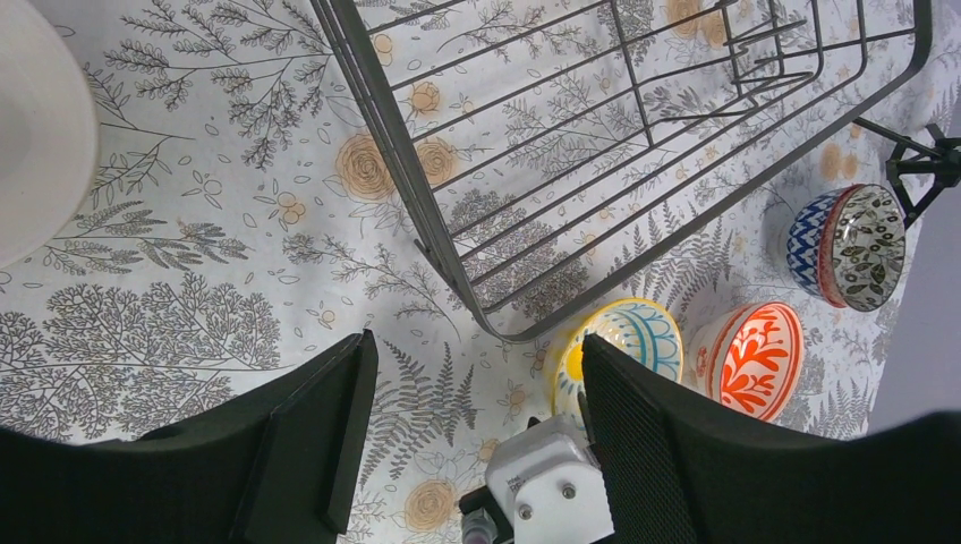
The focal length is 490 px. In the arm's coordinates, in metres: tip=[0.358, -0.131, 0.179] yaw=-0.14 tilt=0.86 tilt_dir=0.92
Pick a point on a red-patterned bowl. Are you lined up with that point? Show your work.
Red-patterned bowl: pixel (749, 345)
Where the gripper would land if lowered vertically: (344, 271)
Gap right in the picture ≈ 0.362 m
Gap up in the picture ≈ -0.090 m
Picture right, in the arm's axes = (cos(yaw), sin(yaw)) = (cos(-0.14), sin(-0.14)) = (0.990, -0.140)
Picture up, in the arm's axes = (-sin(yaw), cos(yaw)) = (0.140, 0.990)
Move = gap right · picture right + gap up · picture up = 0.362 · (0.990, -0.140) + (-0.090) · (0.140, 0.990) = (0.346, -0.140) m
Target = tip + move = (0.358, -0.131) + (0.346, -0.140) = (0.704, -0.271) m
Length of the move = √(0.346² + (-0.140)²) = 0.373 m
Lined up (within 0.02 m)? 0.373 ≥ 0.02, so no
